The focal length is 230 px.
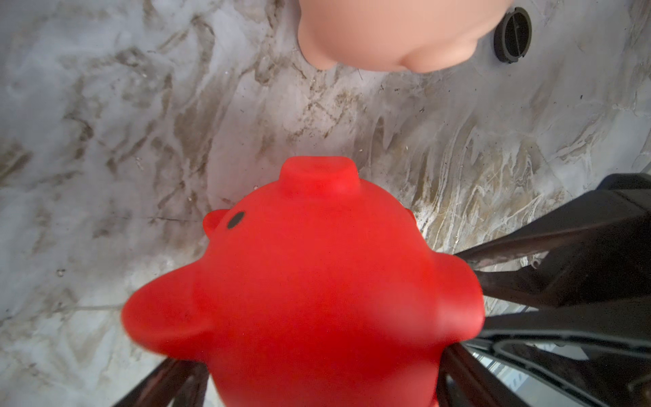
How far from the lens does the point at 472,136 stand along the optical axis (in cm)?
19.5

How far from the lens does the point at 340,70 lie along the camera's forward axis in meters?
0.144

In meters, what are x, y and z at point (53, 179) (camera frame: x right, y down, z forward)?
(-0.124, -0.014, 0.106)

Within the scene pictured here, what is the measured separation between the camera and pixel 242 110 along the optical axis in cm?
12.8

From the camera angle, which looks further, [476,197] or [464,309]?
[476,197]

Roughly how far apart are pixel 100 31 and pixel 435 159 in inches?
8.34

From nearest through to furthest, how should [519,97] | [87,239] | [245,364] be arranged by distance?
[245,364] → [87,239] → [519,97]

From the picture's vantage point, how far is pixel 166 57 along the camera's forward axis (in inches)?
4.41

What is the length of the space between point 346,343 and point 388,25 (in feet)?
0.326

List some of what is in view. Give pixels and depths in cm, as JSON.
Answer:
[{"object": "loose plug", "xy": [511, 36], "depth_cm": 18.1}]

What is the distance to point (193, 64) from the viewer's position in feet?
0.382

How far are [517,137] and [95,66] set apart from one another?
0.308 m

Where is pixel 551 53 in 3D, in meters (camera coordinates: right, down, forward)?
(0.211, -0.136, 0.210)

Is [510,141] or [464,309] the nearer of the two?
[464,309]

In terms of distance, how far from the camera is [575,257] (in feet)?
0.356

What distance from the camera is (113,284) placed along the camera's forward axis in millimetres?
123

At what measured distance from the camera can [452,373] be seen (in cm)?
7.3

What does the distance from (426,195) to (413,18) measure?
0.135m
